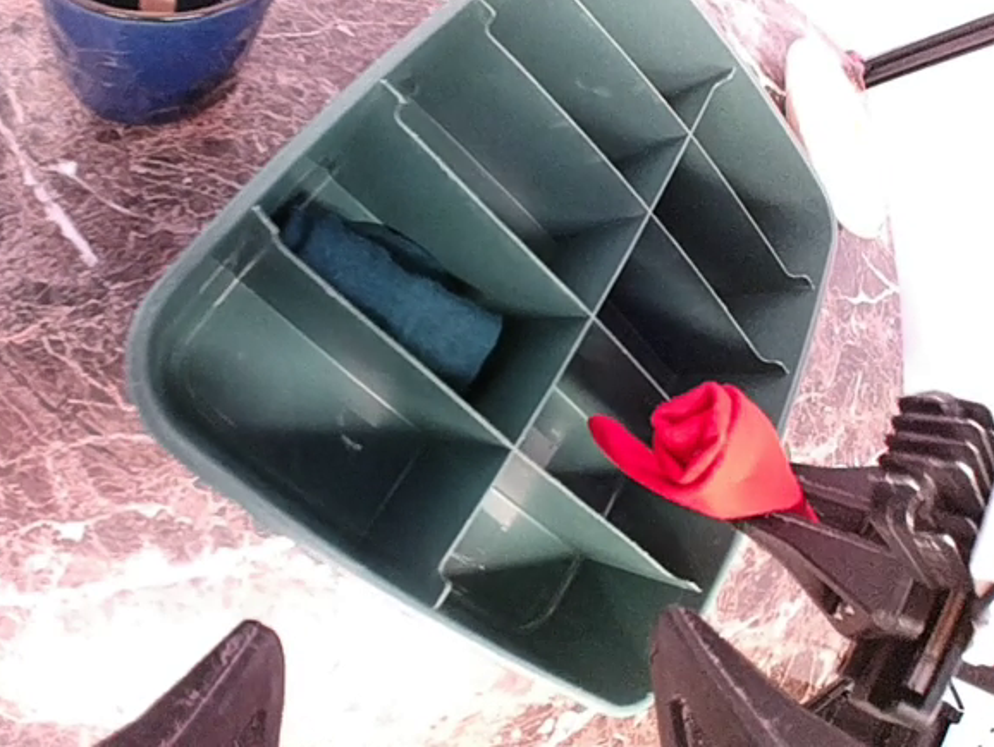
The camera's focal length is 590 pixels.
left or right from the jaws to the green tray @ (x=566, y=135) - right
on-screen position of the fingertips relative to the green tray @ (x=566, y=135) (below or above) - below
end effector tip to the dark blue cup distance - 185 mm
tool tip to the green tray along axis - 183 mm
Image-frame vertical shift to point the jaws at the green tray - up
